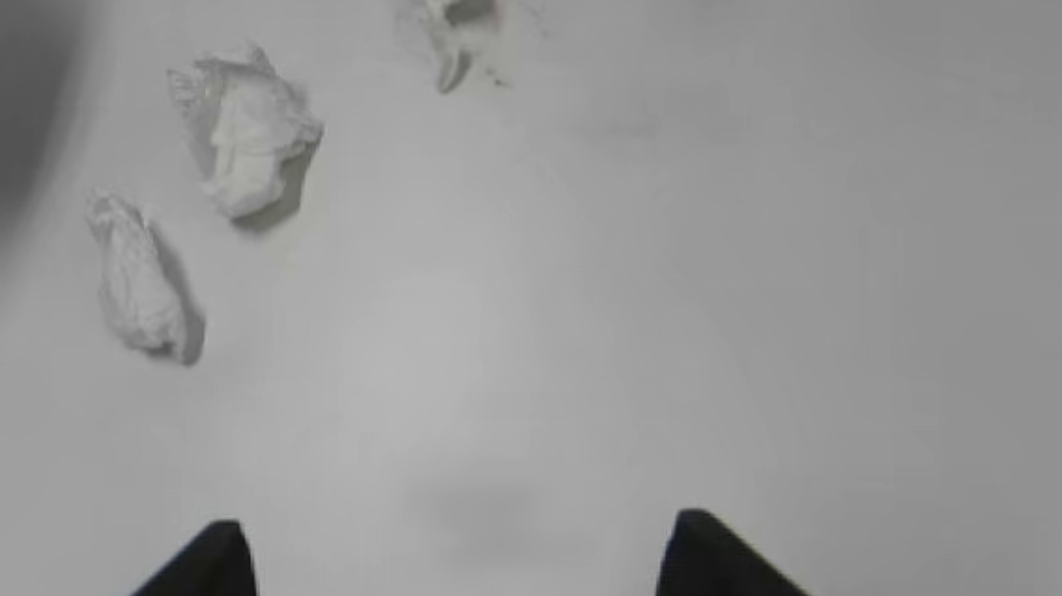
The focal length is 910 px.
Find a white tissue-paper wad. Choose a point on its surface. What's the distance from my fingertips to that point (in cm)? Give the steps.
Where the fingertips would meet: at (458, 593), depth ≈ 12.1 cm
White tissue-paper wad: at (245, 118), depth ≈ 33.5 cm
Ahead = object depth − fingertip depth = 33.5 − 12.1 = 21.4 cm
Right of the fingertips ≈ -7.9 cm
Down from the fingertips ≈ -12.8 cm
Distance = √(ahead² + right² + down²) = √(21.4² + (-7.9)² + (-12.8)²) = 26.2 cm
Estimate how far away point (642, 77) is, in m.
0.332
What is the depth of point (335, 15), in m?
0.360
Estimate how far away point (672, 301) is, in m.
0.320
